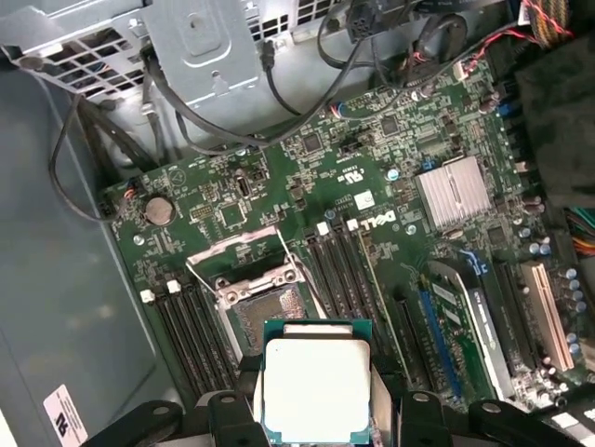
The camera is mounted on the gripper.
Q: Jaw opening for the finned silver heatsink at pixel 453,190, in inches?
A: 1.8 in
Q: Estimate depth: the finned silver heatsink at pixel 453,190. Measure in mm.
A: 271 mm
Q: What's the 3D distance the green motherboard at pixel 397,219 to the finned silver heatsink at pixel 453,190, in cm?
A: 4.5 cm
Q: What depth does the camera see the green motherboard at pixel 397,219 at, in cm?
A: 28.1 cm
